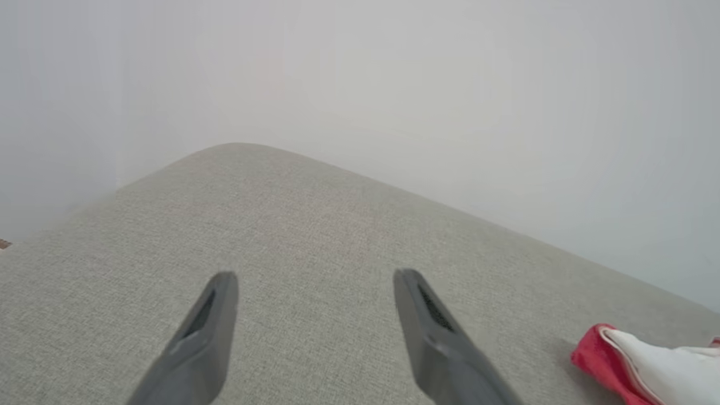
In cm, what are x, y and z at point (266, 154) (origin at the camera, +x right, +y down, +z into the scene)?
(-11.8, -6.1, 49.1)

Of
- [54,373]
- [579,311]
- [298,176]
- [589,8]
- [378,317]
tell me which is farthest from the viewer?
[589,8]

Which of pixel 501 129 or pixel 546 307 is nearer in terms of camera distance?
pixel 546 307

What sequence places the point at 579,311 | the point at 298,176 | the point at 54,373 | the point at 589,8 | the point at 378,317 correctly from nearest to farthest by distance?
the point at 54,373
the point at 378,317
the point at 579,311
the point at 298,176
the point at 589,8

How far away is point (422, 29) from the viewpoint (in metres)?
0.583

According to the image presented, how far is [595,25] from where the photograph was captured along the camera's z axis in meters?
0.556

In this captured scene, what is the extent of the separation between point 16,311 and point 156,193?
0.162 m

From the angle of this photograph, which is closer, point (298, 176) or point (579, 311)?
point (579, 311)

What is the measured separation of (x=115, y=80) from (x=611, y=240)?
92.5 cm

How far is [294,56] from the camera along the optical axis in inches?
24.61

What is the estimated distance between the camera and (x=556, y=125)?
0.614 meters

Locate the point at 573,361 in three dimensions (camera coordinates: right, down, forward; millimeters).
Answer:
(152, 114, 288)

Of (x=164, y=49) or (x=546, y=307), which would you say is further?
(x=164, y=49)

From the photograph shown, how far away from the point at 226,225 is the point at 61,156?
0.551 metres

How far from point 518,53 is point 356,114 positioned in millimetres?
245

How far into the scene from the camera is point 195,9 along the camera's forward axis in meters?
0.620

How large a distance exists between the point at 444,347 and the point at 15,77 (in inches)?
29.23

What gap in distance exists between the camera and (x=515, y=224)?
0.686 m

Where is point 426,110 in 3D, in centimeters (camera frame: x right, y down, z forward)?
(10.1, -14.2, 62.9)

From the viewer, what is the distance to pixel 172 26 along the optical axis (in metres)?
0.638

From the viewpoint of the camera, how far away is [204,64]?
65.5cm

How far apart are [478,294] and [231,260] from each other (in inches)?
8.11

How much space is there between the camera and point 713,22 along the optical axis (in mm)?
538
